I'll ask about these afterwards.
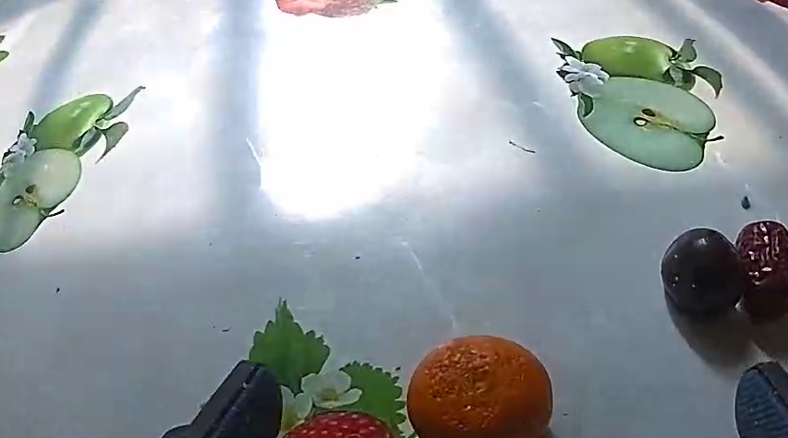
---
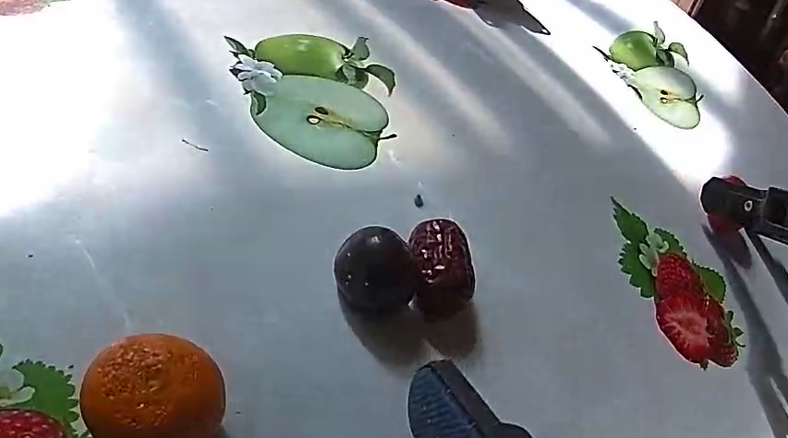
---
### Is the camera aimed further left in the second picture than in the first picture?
No.

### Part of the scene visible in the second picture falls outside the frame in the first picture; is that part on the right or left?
Right.

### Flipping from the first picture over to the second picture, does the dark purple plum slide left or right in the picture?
Left.

